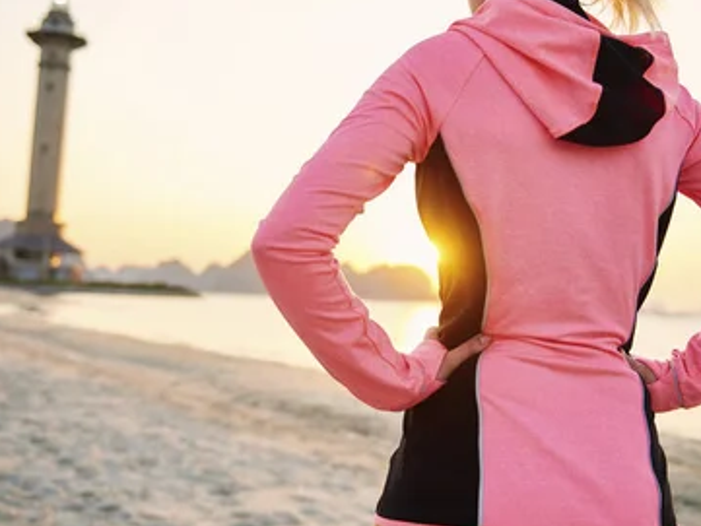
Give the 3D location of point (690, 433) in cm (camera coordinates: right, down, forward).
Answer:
(531, 267, 1302)

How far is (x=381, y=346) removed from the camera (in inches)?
56.5

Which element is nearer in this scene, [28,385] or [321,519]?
[321,519]

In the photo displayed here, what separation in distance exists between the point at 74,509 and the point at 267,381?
9.89 metres

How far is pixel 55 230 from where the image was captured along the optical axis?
58.4 meters

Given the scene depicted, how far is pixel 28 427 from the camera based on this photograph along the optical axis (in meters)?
8.40

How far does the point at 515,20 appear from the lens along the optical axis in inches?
55.5

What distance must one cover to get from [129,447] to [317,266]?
7190 mm

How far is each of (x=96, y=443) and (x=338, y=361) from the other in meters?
7.13

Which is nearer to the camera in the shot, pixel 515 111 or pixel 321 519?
pixel 515 111

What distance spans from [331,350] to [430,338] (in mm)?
188

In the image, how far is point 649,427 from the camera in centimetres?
146

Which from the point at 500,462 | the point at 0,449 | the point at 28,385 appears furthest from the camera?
the point at 28,385

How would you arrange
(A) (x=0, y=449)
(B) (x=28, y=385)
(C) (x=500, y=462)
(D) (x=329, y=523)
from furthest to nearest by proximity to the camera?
(B) (x=28, y=385)
(A) (x=0, y=449)
(D) (x=329, y=523)
(C) (x=500, y=462)

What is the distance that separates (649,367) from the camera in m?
1.73

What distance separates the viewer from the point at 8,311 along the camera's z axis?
90.6 ft

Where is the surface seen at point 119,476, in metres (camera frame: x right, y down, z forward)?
(-1.82, 1.69, 6.91)

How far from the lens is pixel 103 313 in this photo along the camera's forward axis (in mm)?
35123

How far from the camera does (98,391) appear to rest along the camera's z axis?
38.7ft

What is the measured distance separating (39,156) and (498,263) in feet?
197

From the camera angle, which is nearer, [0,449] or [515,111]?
[515,111]

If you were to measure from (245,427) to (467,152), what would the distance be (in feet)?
30.1

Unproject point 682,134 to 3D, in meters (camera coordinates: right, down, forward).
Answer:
(0.64, -0.25, 1.58)
